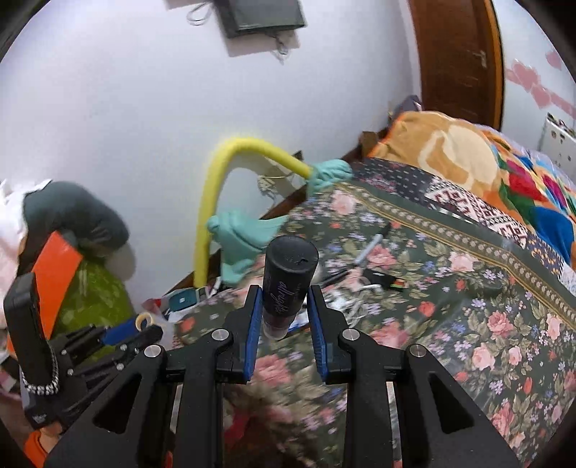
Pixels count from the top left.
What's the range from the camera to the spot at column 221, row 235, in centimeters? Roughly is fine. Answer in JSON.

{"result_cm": 78}

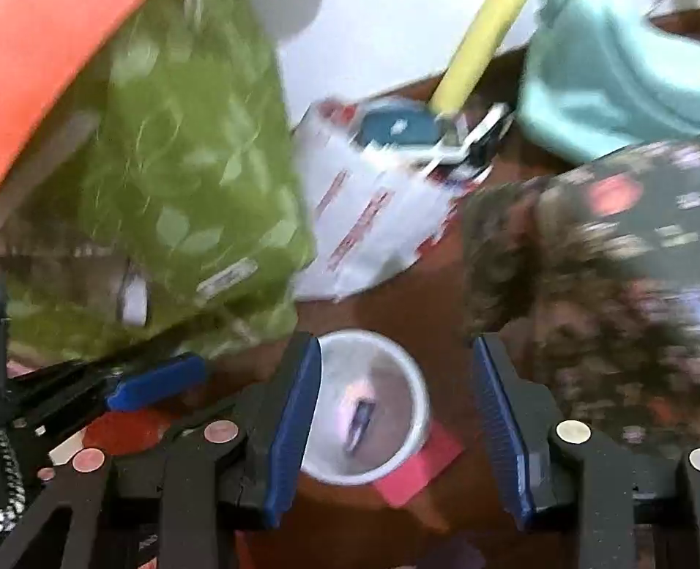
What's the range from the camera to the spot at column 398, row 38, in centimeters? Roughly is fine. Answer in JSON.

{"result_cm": 73}

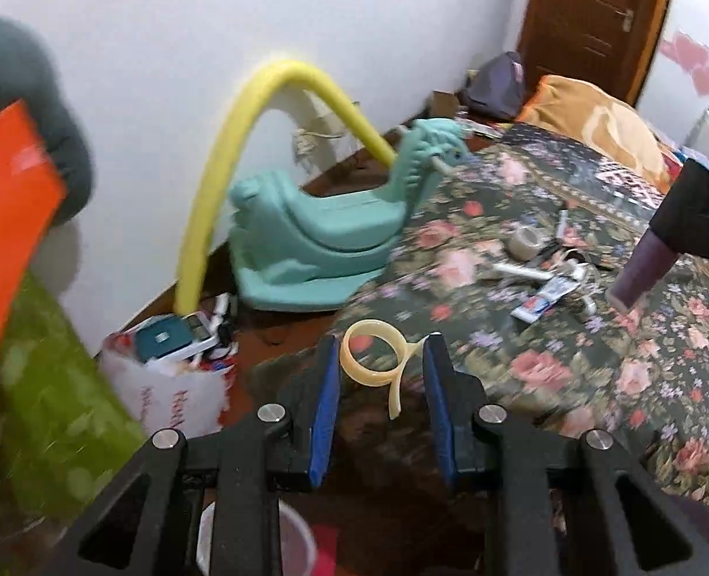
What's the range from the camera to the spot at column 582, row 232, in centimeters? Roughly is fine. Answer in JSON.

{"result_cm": 45}

